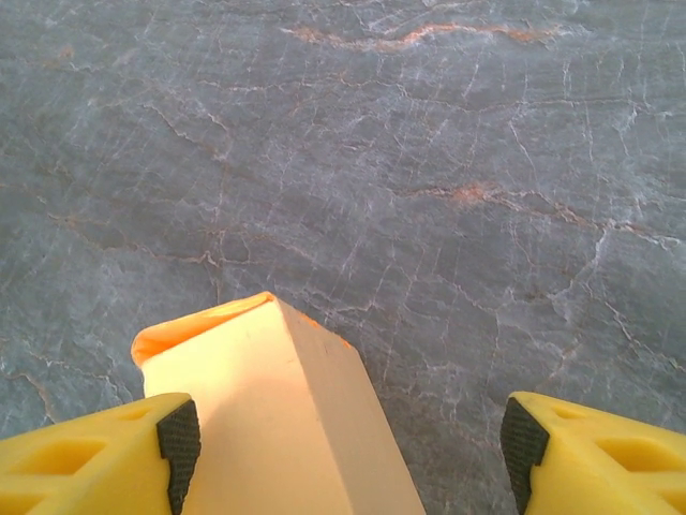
How far is the raised box panel at (273, 414) from where the picture was taken? Use mm. Answer: Around 97 mm.
Find the depth of the spot at pixel (508, 147). Use mm. Answer: The spot at pixel (508, 147) sits about 210 mm away.
distance from camera to the spot at pixel (420, 206)? Use mm. Answer: About 214 mm.
Where along the depth axis is the spot at pixel (551, 64), counting from the camera? Use mm. Answer: It's 217 mm away.
Work out which of the spot at pixel (86, 353) and the spot at pixel (432, 441) is closer to the camera. Answer: That's the spot at pixel (432, 441).
Estimate the camera's range to the spot at pixel (297, 498). Use mm. Answer: The spot at pixel (297, 498) sits about 89 mm away.
Could you estimate how far the spot at pixel (501, 235) is from the camera? Use mm. Answer: Roughly 197 mm from the viewpoint.
